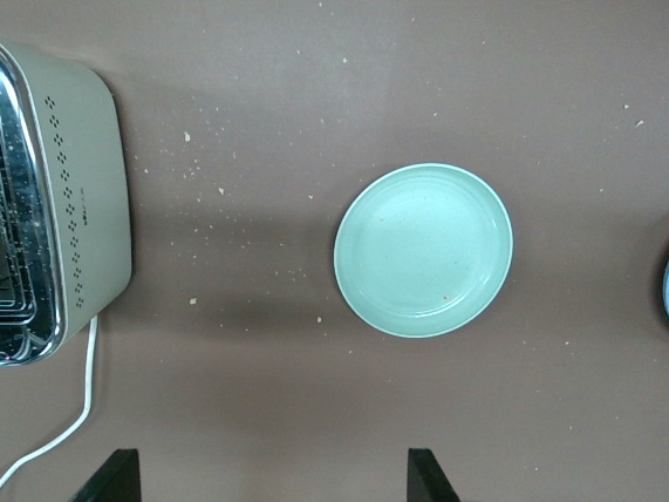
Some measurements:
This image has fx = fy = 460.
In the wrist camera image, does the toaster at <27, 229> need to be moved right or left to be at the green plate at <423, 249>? right
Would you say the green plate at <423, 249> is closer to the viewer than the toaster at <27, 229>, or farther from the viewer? farther
